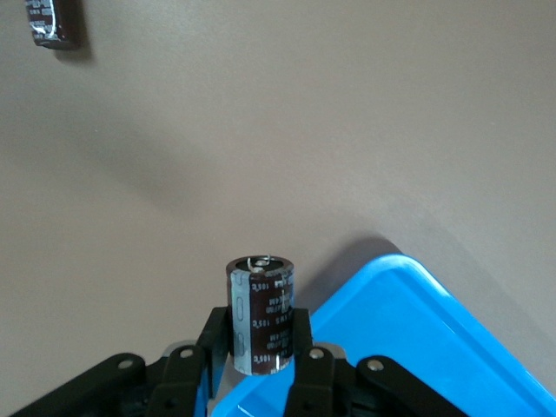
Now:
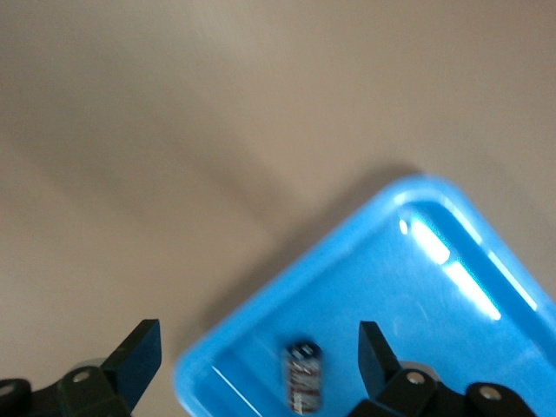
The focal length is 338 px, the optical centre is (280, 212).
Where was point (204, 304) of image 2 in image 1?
hidden
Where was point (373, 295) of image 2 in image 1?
[357, 333]
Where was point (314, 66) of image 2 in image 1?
[299, 167]
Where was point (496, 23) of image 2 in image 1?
[433, 128]
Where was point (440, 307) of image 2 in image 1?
[407, 335]
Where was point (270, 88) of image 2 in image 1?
[265, 186]
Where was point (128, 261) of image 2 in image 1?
[155, 333]
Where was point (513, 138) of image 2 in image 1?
[451, 209]
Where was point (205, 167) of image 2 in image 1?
[216, 252]
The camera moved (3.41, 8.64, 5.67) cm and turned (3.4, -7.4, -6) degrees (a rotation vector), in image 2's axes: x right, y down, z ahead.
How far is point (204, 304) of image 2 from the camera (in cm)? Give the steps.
Same point in image 1: hidden, so can't triangulate
Depth ≈ 28.0 cm
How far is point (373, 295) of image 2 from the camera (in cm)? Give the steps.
Same point in image 1: (357, 333)
Lens distortion: small
Corrected for the turn = (357, 333) rotated by (-3.4, 7.4, 6) degrees = (392, 371)
Parallax in y = 371 - 295 = 76 px
Pixels from centre = 371 - 212 = 159 px
Depth = (focal length × move down - pixels from centre × move ahead) / parallax = (338 × 8.64 - 159 × 5.67) / 76 = (2920.32 - 901.53) / 76 = 2018.79 / 76 = 26.6 cm
